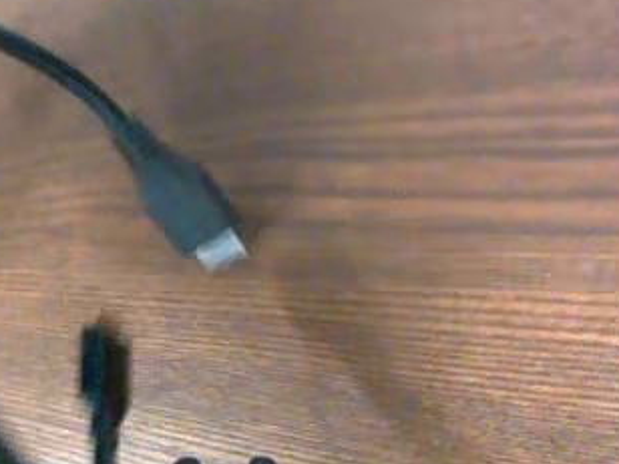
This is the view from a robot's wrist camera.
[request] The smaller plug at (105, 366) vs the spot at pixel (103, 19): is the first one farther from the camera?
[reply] No
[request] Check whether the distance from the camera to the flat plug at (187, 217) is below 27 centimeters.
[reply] Yes
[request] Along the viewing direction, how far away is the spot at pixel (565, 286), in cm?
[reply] 16.2 centimeters
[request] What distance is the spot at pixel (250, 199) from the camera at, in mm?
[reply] 207 millimeters
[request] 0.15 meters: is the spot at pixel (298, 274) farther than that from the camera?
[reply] Yes
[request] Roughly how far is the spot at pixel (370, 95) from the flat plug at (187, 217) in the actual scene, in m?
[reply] 0.066 meters
